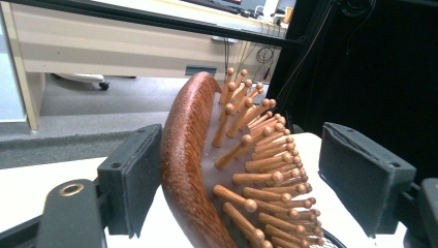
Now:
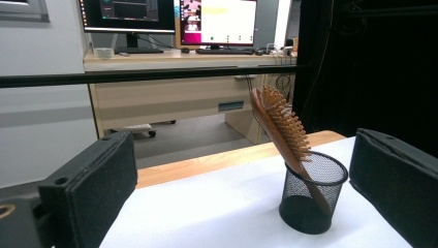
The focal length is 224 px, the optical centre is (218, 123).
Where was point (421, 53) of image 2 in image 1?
[424, 54]
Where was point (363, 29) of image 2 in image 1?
[368, 12]
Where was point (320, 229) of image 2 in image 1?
out of view
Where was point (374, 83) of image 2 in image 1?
[362, 77]
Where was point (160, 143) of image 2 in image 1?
[112, 99]
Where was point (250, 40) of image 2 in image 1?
out of view
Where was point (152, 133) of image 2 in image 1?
[104, 86]
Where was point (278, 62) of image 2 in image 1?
[264, 30]
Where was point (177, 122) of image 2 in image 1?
[137, 78]
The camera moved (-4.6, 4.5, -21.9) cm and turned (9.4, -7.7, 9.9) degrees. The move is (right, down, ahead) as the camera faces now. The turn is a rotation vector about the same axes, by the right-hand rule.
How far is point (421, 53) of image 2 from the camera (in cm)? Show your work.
In image 1: (424, 54)
Lens distortion: small
With the camera's turn undone = (424, 54) rotated by (-9.4, 7.7, -9.9) degrees = (460, 46)
Parallax in x = 460 - 421 = 39 px
Pixels from centre = 460 - 218 = 242 px
Depth = (focal length * move right - pixels from centre * move ahead) / parallax = (224 * (-4.6) - 242 * (-21.9)) / 39 = (-1030.4 - (-5299.8)) / 39 = 4269.4 / 39 = 109.5 cm
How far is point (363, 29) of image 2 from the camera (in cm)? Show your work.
In image 1: (368, 12)
Lens distortion: small
With the camera's turn undone = (368, 12) rotated by (-9.4, 7.7, -9.9) degrees = (382, 20)
Parallax in x = 382 - 363 = 19 px
Pixels from centre = 382 - 218 = 164 px
Depth = (focal length * move right - pixels from centre * move ahead) / parallax = (224 * (-4.6) - 164 * (-21.9)) / 19 = (-1030.4 - (-3591.6)) / 19 = 2561.2 / 19 = 134.8 cm
